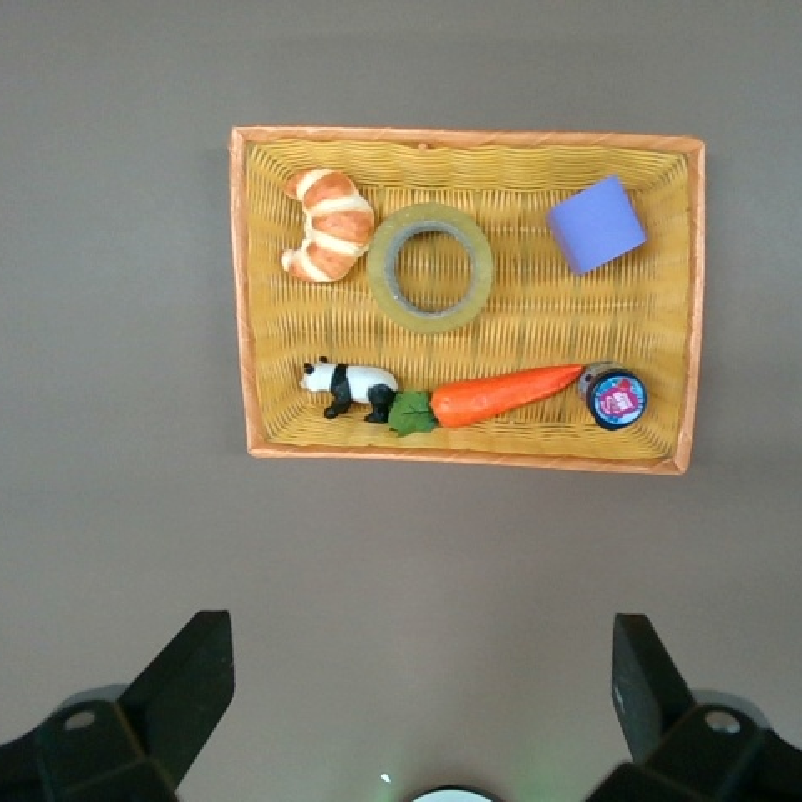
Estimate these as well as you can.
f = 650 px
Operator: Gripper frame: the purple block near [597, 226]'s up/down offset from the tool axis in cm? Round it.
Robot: Up 18 centimetres
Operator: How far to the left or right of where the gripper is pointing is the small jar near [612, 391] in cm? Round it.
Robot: Right 13 centimetres
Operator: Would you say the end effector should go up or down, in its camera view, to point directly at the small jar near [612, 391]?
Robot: Up
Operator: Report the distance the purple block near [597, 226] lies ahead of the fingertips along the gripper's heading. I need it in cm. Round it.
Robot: 39 centimetres
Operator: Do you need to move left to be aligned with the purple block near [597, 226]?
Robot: No
